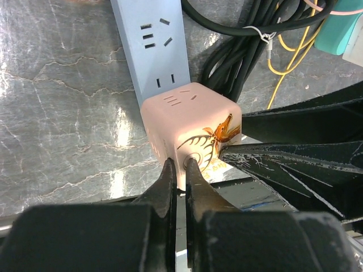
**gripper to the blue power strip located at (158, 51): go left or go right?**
left

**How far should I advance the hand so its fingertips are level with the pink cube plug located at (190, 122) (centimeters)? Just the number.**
1.4

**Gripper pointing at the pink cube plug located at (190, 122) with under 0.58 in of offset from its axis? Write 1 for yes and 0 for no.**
0

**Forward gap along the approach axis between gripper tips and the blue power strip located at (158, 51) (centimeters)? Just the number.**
7.0

